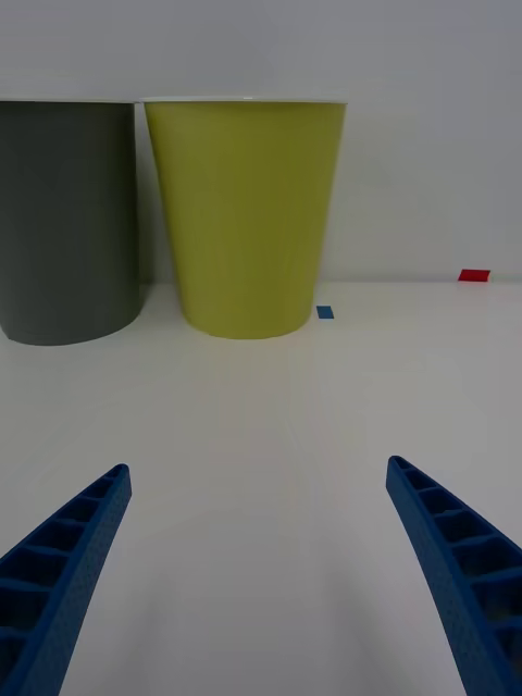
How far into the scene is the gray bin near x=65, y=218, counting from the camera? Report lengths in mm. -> 385 millimeters
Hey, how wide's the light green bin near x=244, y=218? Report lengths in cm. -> 16.6 centimeters
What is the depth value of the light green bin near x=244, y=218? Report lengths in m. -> 0.391 meters
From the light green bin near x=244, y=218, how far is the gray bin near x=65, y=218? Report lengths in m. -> 0.162 meters
